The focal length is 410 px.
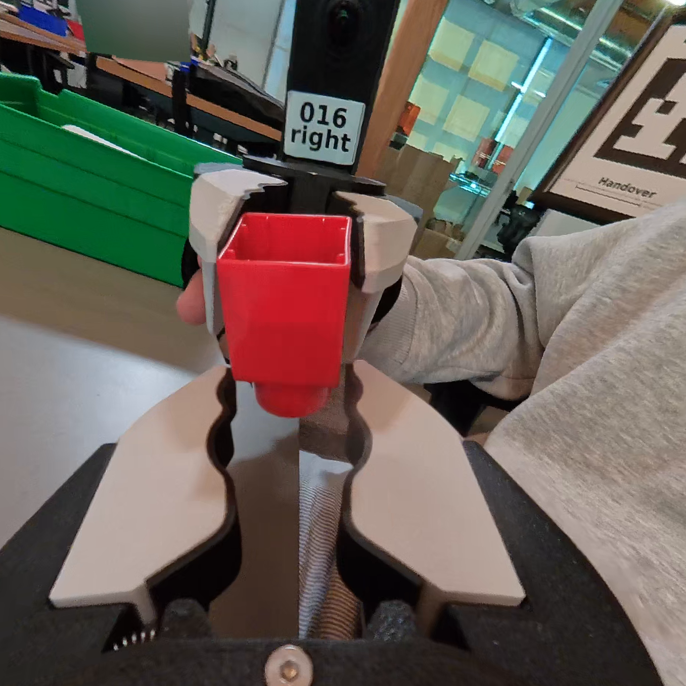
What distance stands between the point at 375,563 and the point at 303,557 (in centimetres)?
15.9

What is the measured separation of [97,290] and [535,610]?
0.371 metres

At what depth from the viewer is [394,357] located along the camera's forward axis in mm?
341

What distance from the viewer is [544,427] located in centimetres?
27.3

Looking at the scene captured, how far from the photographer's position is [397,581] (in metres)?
0.063

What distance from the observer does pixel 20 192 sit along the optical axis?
1.125ft

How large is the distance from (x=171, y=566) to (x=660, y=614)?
0.216 metres

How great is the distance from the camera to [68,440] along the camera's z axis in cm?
19.4

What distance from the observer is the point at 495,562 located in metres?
0.066

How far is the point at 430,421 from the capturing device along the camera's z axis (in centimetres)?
10.1

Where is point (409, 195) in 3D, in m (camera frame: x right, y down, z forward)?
(0.638, -1.446, 4.470)

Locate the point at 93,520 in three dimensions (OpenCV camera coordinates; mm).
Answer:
(-45, 32, 65)

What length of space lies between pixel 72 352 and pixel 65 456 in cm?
9.4

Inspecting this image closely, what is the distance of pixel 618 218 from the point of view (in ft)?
2.324

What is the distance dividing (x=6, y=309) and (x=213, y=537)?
297 mm

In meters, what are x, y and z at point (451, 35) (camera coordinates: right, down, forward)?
(1.261, -3.691, 5.728)

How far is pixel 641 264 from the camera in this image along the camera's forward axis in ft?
1.018

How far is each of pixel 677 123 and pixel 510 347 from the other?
1.825ft
